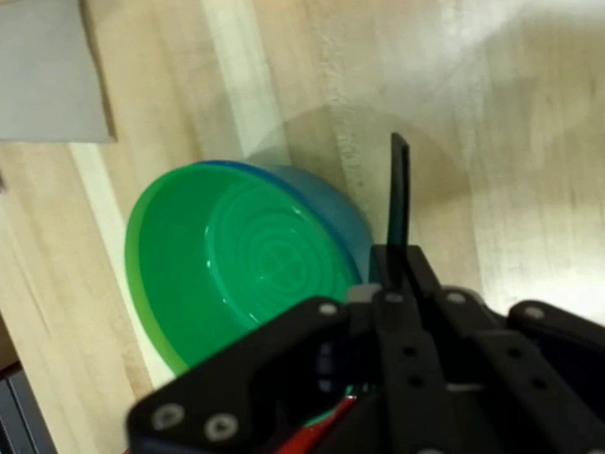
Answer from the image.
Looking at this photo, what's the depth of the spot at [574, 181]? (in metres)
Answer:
0.170 metres.
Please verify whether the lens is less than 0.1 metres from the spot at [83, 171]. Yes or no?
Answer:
No.
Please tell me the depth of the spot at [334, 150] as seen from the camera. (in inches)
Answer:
8.5 inches.
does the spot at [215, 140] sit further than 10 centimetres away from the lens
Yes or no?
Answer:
Yes.
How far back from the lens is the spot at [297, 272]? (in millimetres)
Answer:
232 millimetres.
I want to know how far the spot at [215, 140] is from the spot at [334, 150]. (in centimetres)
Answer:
7.1 centimetres.
